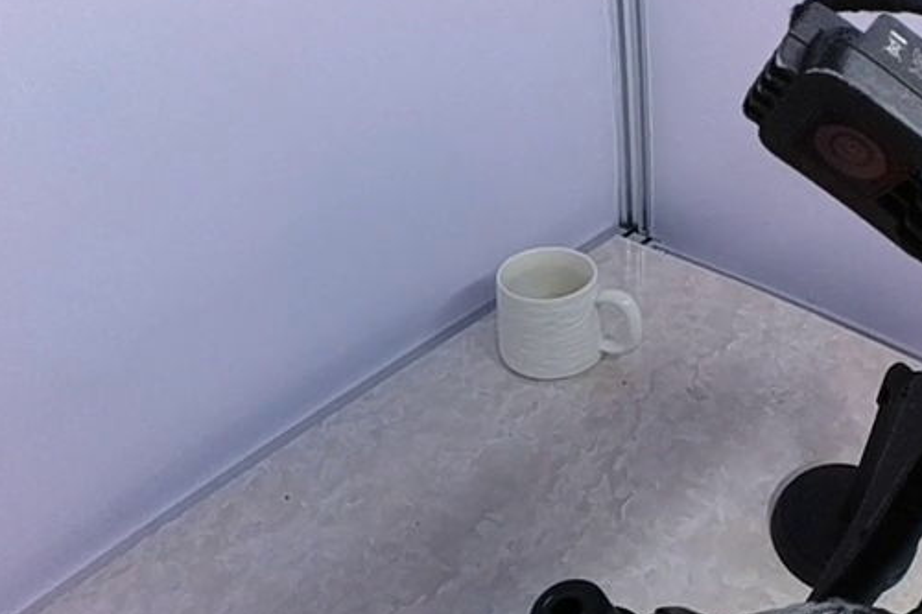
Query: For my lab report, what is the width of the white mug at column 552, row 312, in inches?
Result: 4.9in
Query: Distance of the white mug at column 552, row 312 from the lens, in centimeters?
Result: 54.4cm
